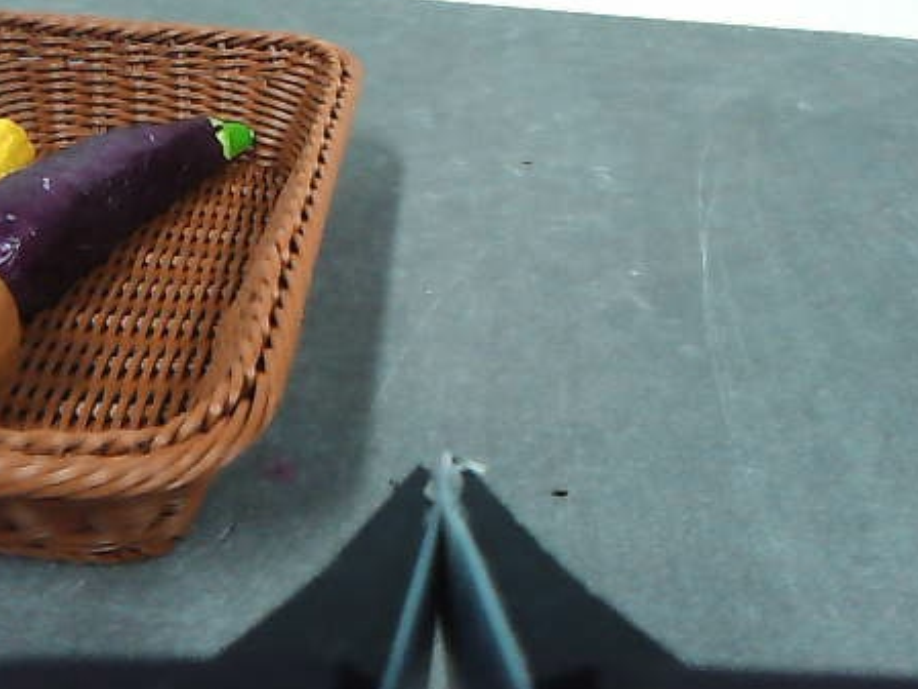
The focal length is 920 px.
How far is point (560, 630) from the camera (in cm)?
8.4
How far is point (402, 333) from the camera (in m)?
0.361
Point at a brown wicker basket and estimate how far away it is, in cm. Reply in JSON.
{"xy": [152, 376], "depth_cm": 30.8}
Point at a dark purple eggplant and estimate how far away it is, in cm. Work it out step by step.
Pixel: (48, 222)
Endpoints: (68, 147), (133, 228)
Apparent size = √((133 − 68)² + (228 − 147)²) = 104 px
True size ≈ 3.7 cm
Depth = focal length × true size / apparent size = 920 × 3.7 / 104 = 32.7 cm
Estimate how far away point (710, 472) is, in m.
0.310
